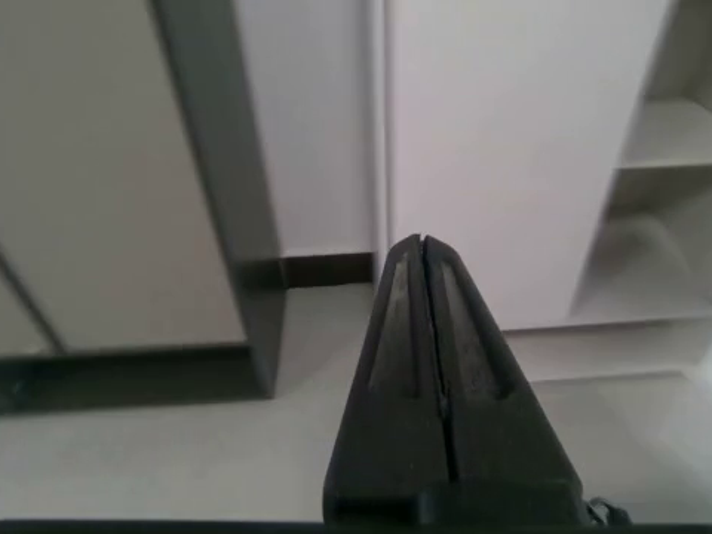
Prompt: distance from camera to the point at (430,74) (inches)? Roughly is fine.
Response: Roughly 17 in

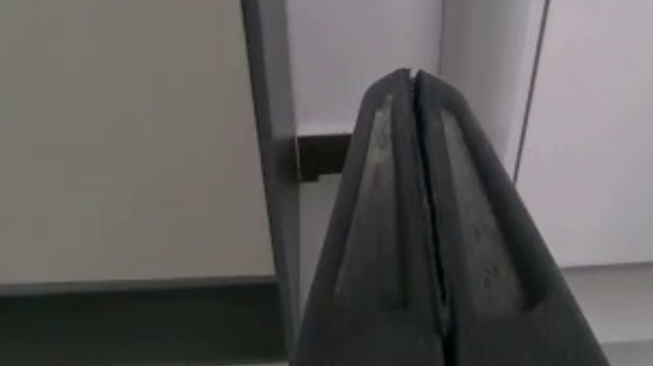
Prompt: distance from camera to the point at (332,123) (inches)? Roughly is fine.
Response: Roughly 32 in

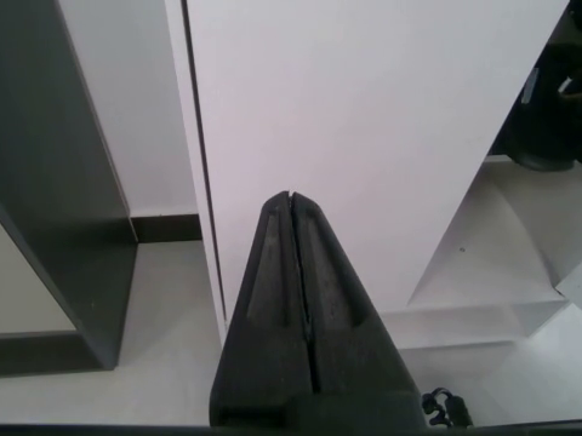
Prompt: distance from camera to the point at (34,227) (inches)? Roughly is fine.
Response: Roughly 15 in

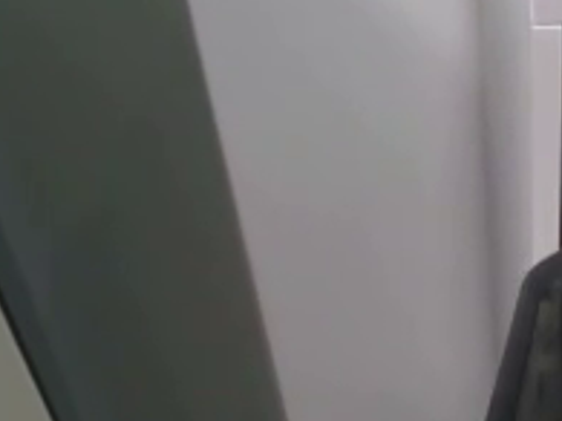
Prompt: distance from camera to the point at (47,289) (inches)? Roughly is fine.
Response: Roughly 12 in

